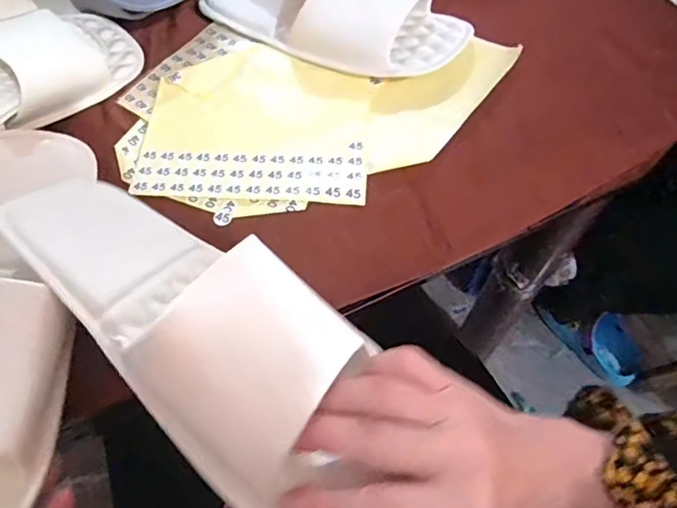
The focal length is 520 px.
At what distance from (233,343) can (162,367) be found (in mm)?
34

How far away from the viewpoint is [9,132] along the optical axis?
35.0 cm

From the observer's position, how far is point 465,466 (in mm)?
248

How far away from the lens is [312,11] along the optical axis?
15.35 inches

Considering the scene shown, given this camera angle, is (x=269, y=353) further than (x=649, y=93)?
No

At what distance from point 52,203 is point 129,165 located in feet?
0.225

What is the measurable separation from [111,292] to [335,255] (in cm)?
14.1

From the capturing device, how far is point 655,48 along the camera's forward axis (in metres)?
0.425

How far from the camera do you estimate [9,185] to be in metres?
0.328

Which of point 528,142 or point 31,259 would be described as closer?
point 31,259

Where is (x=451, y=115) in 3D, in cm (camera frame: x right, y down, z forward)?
(8.2, -10.3, 39.1)

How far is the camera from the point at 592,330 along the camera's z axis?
109.0 centimetres

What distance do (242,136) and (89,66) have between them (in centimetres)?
13.3

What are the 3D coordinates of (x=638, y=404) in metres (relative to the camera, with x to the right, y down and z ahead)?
(0.537, 0.268, 1.044)

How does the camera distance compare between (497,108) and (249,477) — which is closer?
(249,477)

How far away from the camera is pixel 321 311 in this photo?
28.9cm

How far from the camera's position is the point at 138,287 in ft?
0.940

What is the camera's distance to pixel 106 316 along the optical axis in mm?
270

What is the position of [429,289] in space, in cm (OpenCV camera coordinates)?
(18.8, 7.4, 115.2)

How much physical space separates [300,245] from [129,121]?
177 mm

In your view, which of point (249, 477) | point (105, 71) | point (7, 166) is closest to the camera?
point (249, 477)

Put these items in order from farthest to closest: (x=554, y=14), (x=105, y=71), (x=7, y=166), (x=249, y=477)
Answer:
(x=554, y=14)
(x=105, y=71)
(x=7, y=166)
(x=249, y=477)

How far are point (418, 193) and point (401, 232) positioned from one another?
3.1 cm
